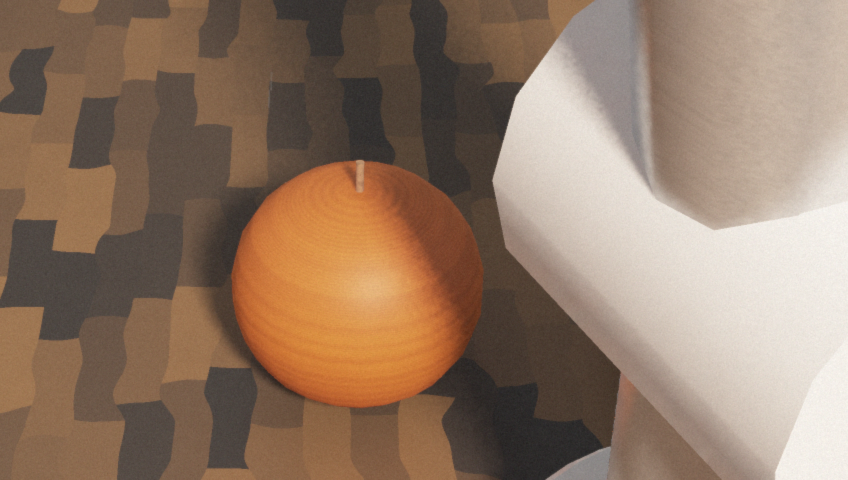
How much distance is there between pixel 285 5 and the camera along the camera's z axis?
78.6 centimetres

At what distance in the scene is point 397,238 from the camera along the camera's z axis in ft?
1.803

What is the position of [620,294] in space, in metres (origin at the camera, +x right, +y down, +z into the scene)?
(0.042, 0.012, 0.398)

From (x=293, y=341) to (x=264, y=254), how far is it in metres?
0.027

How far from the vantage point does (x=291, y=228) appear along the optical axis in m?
0.554

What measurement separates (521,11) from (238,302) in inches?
10.53

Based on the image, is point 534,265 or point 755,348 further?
point 534,265

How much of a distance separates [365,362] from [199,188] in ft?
0.508

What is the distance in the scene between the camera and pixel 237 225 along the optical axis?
663 mm

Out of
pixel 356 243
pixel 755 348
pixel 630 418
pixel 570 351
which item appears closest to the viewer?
pixel 755 348

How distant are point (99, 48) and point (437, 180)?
0.160 meters

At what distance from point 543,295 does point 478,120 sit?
10.8 centimetres

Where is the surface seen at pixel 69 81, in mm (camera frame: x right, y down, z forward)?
(-139, -62, 734)

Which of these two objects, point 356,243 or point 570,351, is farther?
point 570,351

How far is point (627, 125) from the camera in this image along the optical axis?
39.9cm

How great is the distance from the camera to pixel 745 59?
344 millimetres

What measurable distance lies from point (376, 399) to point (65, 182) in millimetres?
177

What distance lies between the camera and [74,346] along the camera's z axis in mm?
609

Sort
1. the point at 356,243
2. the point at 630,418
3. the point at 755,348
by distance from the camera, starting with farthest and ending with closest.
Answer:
the point at 356,243
the point at 630,418
the point at 755,348

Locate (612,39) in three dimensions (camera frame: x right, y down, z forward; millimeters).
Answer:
(41, -44, 410)

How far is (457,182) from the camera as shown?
0.689 meters

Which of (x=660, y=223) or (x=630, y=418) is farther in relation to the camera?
(x=630, y=418)

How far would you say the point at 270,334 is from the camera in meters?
0.556
